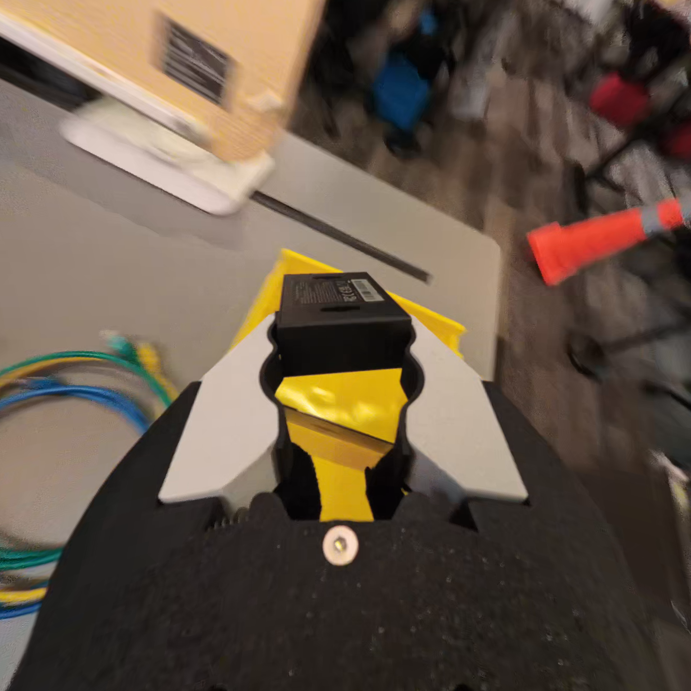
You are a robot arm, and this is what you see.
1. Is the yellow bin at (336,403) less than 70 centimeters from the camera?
Yep.
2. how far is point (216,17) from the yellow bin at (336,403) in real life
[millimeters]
377 millimeters.
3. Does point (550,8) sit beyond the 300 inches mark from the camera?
Nope.
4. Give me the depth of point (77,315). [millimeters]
305 millimeters.
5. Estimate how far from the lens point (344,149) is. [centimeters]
158.8 centimeters.
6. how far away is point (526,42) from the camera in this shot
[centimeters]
311.5 centimeters.
